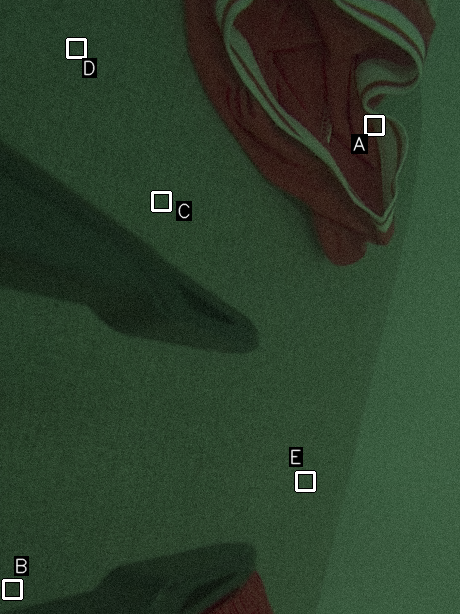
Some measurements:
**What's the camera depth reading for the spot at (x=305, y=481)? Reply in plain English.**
In camera coordinates, the spot at (x=305, y=481) has a depth of 0.344 m.

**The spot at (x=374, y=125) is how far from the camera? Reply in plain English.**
Seen from the camera, the spot at (x=374, y=125) lies at a depth of 0.308 m.

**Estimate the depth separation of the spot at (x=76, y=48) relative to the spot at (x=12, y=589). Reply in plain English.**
The camera's distance to the spot at (x=76, y=48) is greater than its distance to the spot at (x=12, y=589) by 0.027 m.

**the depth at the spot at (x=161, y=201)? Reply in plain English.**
Along the camera's viewing axis, the spot at (x=161, y=201) is 0.230 m out.

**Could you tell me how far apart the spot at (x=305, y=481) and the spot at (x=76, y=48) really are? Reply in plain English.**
The spot at (x=76, y=48) lies at a distance from the spot at (x=305, y=481) of about 0.290 m.

